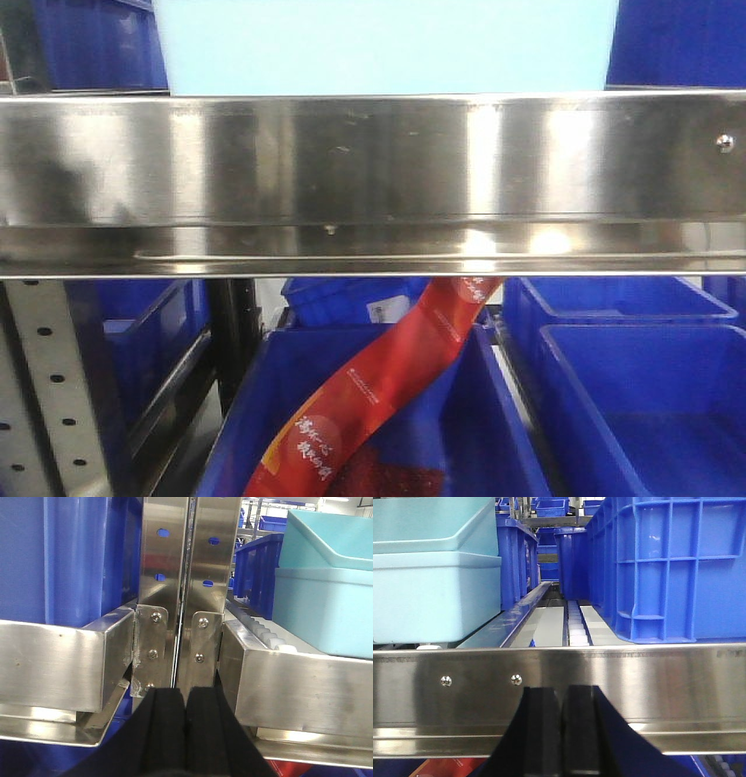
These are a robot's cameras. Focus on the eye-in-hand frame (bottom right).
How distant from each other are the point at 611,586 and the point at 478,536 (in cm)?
19.5

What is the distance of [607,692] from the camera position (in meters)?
0.240

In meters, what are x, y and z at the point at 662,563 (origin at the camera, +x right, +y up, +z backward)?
(0.097, 0.069, -0.275)

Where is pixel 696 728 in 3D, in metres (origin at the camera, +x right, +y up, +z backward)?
(0.115, -0.076, -0.247)

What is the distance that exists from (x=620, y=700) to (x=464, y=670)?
0.425 feet

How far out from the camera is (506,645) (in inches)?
11.47

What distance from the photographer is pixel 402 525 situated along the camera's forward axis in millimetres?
499

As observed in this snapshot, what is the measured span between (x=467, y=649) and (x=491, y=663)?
22 millimetres

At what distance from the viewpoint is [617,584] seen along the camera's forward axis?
1.053ft

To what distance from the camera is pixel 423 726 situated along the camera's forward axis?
24.7 cm

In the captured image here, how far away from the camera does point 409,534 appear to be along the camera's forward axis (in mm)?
504

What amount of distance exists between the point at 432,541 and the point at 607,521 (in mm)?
215

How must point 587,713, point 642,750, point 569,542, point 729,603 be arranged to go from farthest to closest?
1. point 569,542
2. point 729,603
3. point 587,713
4. point 642,750

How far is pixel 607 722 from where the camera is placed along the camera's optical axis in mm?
87

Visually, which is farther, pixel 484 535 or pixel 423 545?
pixel 484 535

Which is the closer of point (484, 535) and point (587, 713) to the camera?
point (587, 713)

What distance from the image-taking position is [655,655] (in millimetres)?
235

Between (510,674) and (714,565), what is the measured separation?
0.213 meters

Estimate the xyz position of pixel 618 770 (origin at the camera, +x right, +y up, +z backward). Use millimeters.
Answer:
(13, -29, -65)

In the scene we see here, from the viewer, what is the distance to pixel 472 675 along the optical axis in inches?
9.30

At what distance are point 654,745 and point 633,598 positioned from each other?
0.445ft

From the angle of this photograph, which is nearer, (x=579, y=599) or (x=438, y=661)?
(x=438, y=661)

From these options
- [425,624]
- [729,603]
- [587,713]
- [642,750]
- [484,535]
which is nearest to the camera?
[642,750]
